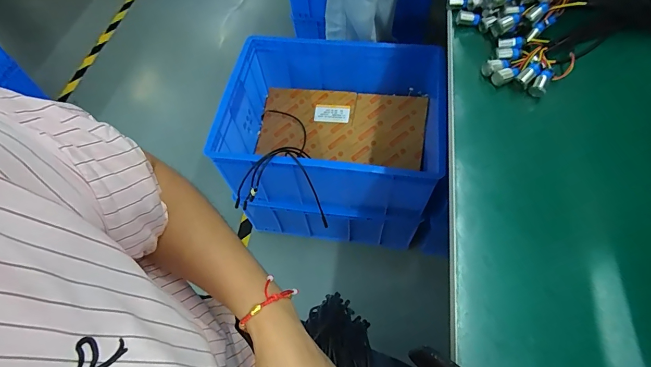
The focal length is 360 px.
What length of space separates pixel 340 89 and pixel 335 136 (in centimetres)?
17.1

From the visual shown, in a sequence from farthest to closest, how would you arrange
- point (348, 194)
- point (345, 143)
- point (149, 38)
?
point (149, 38) > point (345, 143) > point (348, 194)

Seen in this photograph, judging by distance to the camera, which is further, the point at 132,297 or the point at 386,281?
the point at 386,281

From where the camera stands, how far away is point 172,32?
1.736 metres

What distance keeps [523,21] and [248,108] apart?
0.703 meters

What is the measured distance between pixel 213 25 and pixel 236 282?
1.767 m

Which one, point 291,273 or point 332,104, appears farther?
point 291,273

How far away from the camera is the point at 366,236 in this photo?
1120 mm

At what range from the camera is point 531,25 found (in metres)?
0.498

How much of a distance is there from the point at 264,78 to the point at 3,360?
96.5cm

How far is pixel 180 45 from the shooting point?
5.645 feet

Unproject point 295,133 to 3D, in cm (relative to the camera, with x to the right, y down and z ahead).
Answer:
(-8.4, -14.0, 101.2)

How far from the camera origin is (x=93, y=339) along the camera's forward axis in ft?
0.604

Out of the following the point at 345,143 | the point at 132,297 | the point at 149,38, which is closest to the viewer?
the point at 132,297

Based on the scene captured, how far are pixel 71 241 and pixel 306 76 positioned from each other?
3.021ft

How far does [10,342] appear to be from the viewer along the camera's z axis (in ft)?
0.518

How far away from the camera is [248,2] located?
6.221 feet

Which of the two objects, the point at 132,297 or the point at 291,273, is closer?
the point at 132,297

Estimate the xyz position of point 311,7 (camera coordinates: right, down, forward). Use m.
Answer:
(-0.052, -0.639, 1.310)

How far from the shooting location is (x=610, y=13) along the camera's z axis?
519 mm

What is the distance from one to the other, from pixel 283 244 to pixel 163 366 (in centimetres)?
95.7

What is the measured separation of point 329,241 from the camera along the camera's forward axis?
1156mm

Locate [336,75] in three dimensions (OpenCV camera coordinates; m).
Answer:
(0.032, -0.310, 1.035)
